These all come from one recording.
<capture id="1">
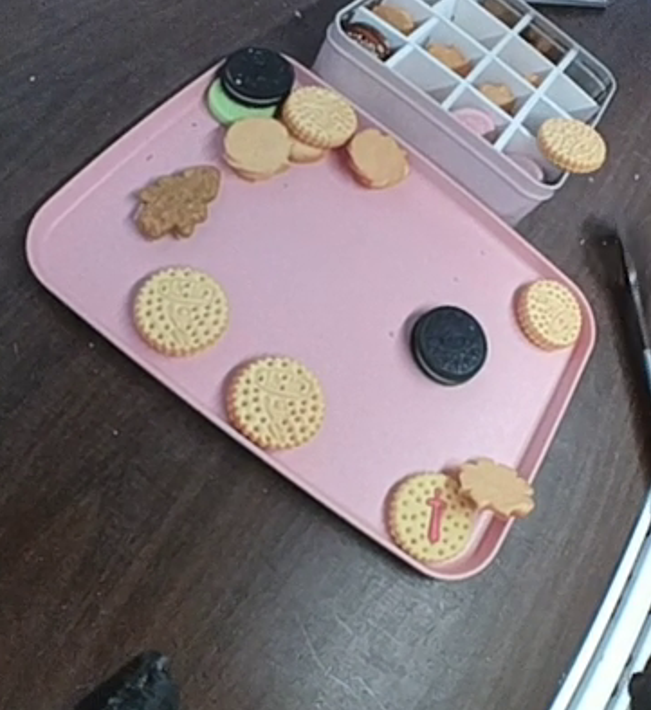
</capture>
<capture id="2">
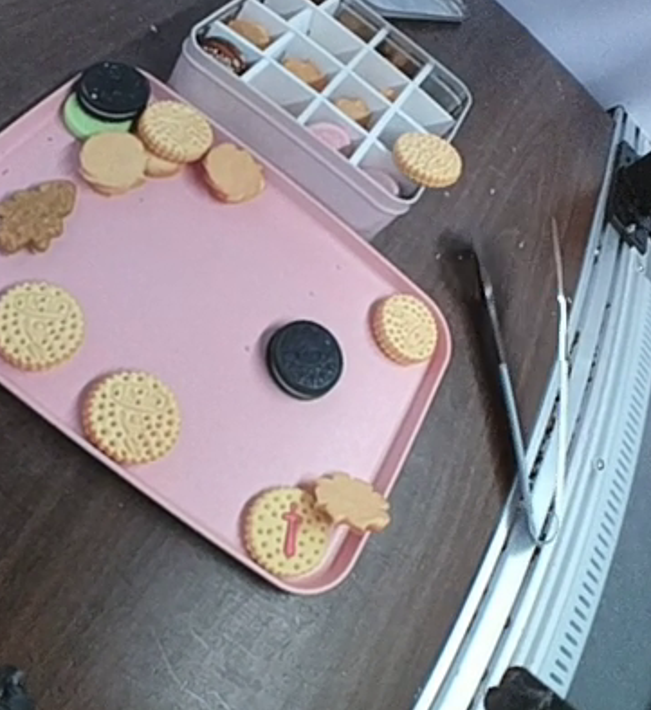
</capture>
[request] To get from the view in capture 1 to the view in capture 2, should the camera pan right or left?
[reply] right
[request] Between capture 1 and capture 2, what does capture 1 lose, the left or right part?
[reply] right
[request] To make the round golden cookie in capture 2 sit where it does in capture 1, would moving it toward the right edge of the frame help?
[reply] yes
